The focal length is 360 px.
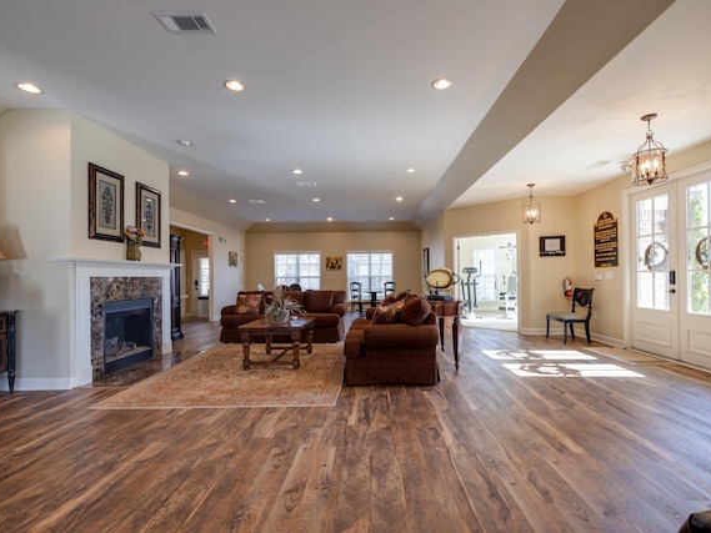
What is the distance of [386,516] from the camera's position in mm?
1743

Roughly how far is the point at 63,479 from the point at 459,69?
13.0ft

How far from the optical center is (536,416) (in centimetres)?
291

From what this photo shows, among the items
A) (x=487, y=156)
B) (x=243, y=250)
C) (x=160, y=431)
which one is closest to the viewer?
(x=160, y=431)

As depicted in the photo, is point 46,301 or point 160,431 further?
point 46,301

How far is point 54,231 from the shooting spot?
12.8ft

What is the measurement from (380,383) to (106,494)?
7.87 ft

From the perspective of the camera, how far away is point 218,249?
10.1 meters

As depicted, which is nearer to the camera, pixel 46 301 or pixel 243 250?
pixel 46 301

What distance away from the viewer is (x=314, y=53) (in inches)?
111

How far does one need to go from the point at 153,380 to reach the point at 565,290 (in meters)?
6.58

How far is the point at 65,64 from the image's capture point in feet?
9.92

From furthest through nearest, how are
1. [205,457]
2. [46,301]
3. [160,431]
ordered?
[46,301]
[160,431]
[205,457]

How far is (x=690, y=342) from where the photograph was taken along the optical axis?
4318 millimetres

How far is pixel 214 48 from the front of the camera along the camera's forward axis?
2.77m

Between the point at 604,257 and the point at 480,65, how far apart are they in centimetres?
442

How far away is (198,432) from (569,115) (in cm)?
412

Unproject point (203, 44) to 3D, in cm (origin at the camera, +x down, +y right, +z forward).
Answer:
(-164, -112, 273)

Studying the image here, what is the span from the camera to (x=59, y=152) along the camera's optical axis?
389 cm

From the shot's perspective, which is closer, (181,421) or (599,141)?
(181,421)

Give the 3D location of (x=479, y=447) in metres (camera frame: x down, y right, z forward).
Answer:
(1.21, 0.83, 2.41)

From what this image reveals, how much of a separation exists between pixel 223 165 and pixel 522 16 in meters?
4.55

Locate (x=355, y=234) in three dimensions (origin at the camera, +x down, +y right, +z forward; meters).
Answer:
(-1.08, 0.02, 12.17)
